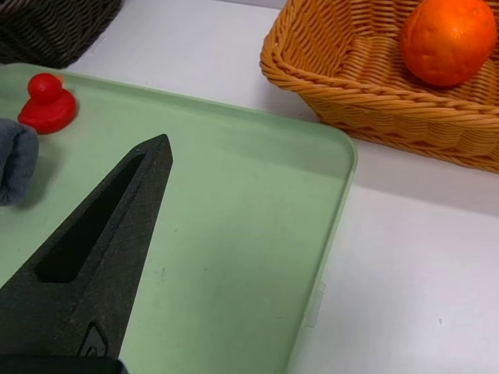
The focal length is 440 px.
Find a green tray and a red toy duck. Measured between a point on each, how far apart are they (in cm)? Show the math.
Green tray: pixel (260, 180), depth ≈ 34.9 cm
Red toy duck: pixel (48, 111), depth ≈ 38.3 cm
Difference across the image ≈ 19.7 cm
Depth difference = 38.3 - 34.9 = 3.4 cm
Distance = sqrt(difference across the image^2 + depth difference^2) = sqrt(19.7^2 + 3.4^2) = 20.0 cm
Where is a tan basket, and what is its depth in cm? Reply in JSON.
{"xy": [329, 51], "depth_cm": 39.9}
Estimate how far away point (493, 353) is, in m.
0.265
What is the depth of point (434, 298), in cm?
28.7
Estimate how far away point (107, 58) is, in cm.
46.0
